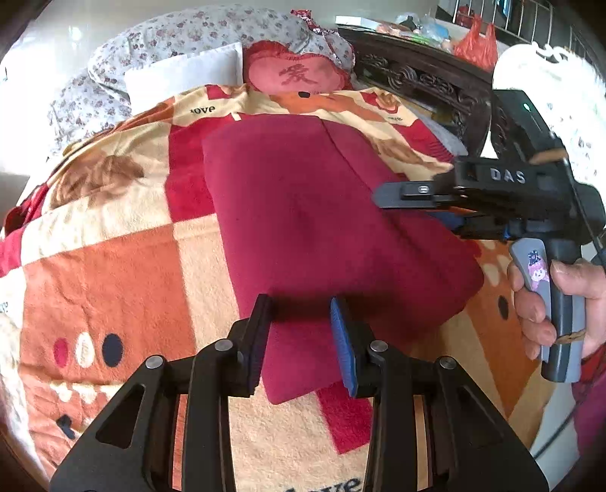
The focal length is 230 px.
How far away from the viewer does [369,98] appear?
60.7 centimetres

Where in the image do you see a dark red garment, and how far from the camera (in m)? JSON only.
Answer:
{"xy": [322, 227], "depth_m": 0.154}

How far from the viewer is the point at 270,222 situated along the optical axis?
6.10 inches

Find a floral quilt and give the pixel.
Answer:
(171,38)

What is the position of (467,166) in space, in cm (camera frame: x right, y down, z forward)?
(8.6, -4.2, 9.2)

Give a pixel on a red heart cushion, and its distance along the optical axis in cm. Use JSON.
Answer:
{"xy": [299, 74], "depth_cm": 65.3}

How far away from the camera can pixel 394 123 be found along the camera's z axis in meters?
0.499

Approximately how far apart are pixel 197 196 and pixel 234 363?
0.191 meters

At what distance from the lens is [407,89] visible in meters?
0.856

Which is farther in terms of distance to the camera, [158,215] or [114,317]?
[158,215]

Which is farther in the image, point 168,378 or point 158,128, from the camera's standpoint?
point 158,128

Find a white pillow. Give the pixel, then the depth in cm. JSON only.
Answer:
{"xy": [186, 74], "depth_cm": 50.2}

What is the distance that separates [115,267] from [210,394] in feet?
0.678

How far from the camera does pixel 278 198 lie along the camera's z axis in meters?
0.162

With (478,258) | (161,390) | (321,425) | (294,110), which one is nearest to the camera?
(161,390)

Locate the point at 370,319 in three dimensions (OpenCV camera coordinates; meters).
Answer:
(0.043, 0.044, 0.134)

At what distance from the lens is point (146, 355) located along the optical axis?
15.0 centimetres

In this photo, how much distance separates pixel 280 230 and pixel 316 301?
52mm

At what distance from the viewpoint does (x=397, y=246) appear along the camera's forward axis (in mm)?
148

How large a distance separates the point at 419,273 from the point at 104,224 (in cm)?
30.0

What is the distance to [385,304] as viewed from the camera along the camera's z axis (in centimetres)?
13.7
